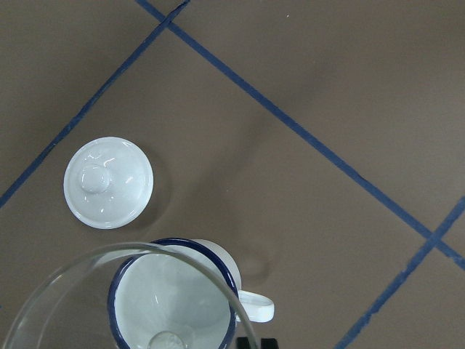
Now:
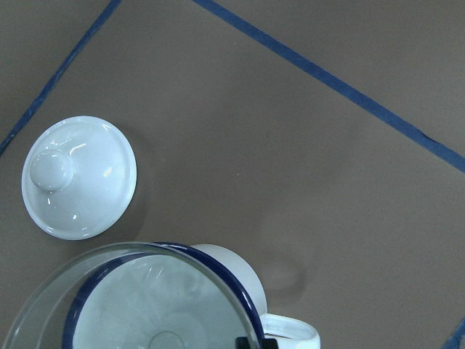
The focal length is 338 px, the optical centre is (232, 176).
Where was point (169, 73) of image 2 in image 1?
[182, 110]
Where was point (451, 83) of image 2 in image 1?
[381, 140]
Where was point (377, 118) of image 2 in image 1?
[328, 160]
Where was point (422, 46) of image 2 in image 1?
[365, 111]
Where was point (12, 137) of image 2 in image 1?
[54, 145]
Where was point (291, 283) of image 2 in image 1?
[259, 271]
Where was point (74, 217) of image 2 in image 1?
[102, 210]
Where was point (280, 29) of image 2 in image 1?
[266, 86]
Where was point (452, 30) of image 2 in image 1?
[386, 102]
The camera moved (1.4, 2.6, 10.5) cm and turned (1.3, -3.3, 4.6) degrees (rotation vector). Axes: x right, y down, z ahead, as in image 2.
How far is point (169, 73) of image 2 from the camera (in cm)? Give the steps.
Same point in image 1: (182, 110)
Lens distortion: small
Without the rotation = (182, 110) rotated by (-1.3, 3.3, -4.6) degrees = (197, 122)
Disparity in y = 122 - 73 = 49 px
Pixels from centre = 122 - 176 = -54 px
Depth = (focal length * move down - pixels from centre * move ahead) / disparity = (338 * 2.6 - (-54) * 10.5) / 49 = (878.8 - (-567)) / 49 = 1445.8 / 49 = 29.5 cm
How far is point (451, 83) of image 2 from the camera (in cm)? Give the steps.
Same point in image 1: (381, 140)
Lens distortion: small
Without the rotation = (381, 140) rotated by (-1.3, 3.3, -4.6) degrees = (401, 134)
Disparity in y = 134 - 83 = 51 px
Pixels from centre = 134 - 176 = -42 px
Depth = (focal length * move down - pixels from centre * move ahead) / disparity = (338 * 2.6 - (-42) * 10.5) / 51 = (878.8 - (-441)) / 51 = 1319.8 / 51 = 25.9 cm
